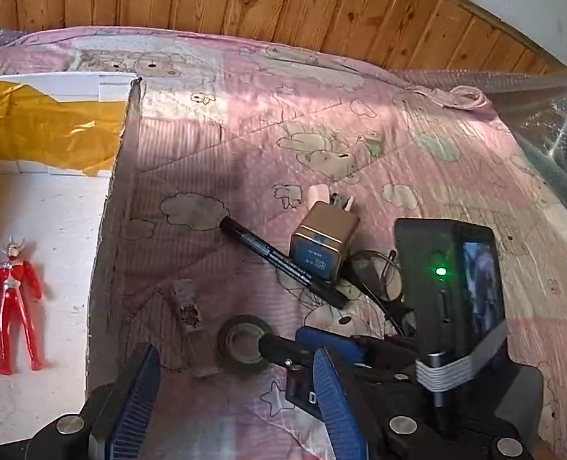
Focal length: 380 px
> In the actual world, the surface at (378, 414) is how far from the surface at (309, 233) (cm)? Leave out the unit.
24.4
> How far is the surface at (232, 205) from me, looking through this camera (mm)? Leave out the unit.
374
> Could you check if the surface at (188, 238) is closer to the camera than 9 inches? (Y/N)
N
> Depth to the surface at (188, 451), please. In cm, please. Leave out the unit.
22.3
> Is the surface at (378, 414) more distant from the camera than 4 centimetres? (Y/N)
Y
